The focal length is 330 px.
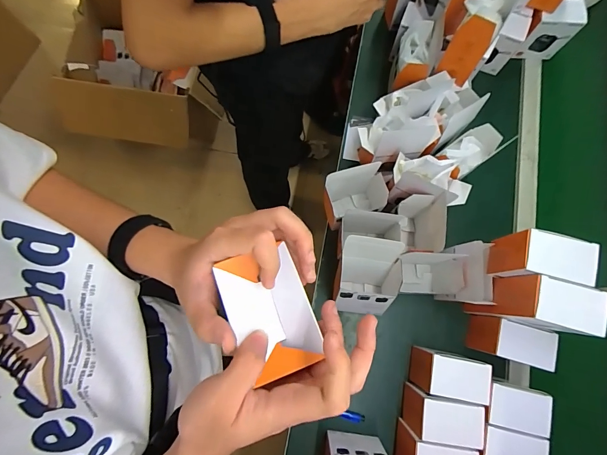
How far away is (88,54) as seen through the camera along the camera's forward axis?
1.369 meters

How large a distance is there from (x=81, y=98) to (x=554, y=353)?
4.969ft

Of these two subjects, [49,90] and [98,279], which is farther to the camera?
[49,90]

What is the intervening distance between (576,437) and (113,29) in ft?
6.939

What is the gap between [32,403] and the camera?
0.235 metres

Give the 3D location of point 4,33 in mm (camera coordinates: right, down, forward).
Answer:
(-1291, -840, 1462)

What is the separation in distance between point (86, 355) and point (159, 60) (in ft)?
1.100

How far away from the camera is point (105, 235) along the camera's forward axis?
35.3 centimetres

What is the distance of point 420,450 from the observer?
51.3 cm

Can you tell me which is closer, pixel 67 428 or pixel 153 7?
pixel 67 428

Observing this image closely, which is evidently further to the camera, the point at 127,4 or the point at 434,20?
the point at 434,20

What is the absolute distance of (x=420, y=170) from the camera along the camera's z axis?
58.5 cm

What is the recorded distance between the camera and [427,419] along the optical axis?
0.524 meters

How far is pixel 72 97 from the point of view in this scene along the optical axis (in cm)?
119.2

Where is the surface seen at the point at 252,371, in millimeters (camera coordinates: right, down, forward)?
(-34, 97, 224)

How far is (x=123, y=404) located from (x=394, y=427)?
0.503 m

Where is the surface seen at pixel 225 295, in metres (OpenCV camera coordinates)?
(-0.062, 0.054, 0.266)

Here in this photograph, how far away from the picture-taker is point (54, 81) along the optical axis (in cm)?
118.4

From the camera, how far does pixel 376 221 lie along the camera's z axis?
58.8 centimetres

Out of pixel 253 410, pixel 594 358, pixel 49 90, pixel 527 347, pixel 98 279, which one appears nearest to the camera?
pixel 253 410

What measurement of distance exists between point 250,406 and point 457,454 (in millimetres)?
459

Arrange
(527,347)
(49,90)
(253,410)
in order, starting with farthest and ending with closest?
(49,90), (527,347), (253,410)

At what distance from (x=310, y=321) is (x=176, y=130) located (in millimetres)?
1198
